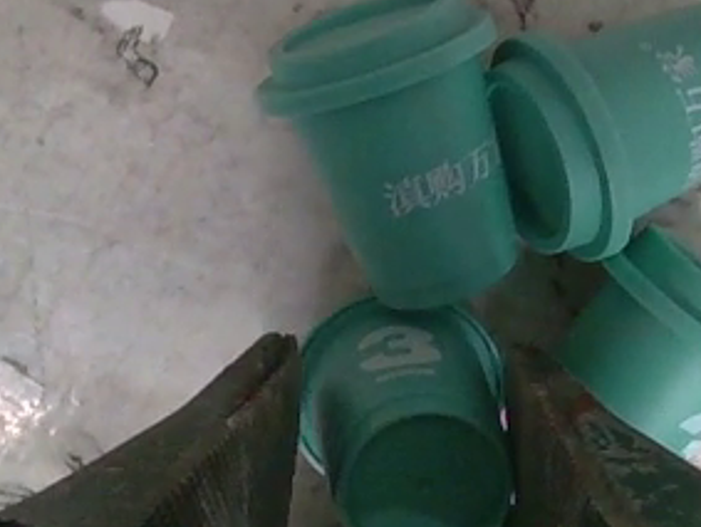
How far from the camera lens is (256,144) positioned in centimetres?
16.3

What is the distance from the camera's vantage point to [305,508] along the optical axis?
173 mm

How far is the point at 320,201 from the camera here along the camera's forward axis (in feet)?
0.541

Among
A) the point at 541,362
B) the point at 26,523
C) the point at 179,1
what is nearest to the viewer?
the point at 26,523

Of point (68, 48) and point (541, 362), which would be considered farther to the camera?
point (68, 48)

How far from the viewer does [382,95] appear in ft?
0.434

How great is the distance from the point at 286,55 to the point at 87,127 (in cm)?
4.1

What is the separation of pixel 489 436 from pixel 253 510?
1.39 inches

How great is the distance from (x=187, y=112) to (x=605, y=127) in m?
0.069

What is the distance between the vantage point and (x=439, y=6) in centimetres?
13.5

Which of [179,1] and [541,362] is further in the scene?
[179,1]

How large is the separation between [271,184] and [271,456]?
0.057 meters

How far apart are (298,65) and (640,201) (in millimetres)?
53

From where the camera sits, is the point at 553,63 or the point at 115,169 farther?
the point at 115,169

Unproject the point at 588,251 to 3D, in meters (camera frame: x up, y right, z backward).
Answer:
(0.002, 0.036, -0.146)

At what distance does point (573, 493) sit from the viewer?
0.281ft

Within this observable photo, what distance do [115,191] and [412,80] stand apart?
0.191 feet

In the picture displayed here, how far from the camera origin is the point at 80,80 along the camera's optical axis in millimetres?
160

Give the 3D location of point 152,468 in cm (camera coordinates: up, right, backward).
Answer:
(-2.0, -1.9, -9.4)

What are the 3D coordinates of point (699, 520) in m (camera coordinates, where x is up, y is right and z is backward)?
(-0.021, 0.029, -0.078)

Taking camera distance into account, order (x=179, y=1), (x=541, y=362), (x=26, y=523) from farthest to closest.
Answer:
(x=179, y=1) → (x=541, y=362) → (x=26, y=523)

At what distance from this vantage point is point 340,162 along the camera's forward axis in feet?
0.455

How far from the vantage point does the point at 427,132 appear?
135 millimetres
